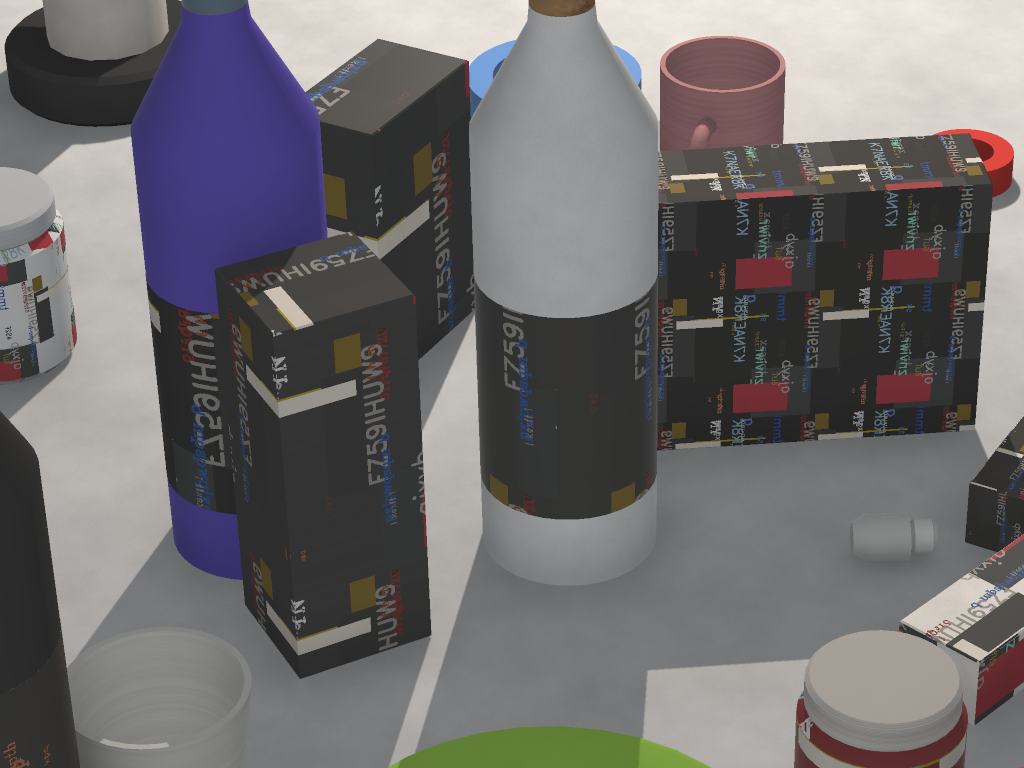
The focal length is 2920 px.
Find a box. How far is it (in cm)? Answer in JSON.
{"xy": [326, 450], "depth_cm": 132.2}
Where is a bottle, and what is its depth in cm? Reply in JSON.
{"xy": [566, 303], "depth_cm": 135.1}
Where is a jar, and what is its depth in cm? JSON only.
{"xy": [881, 705], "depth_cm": 118.3}
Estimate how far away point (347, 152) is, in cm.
152.0
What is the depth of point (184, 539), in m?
1.46
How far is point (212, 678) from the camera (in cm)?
126.9
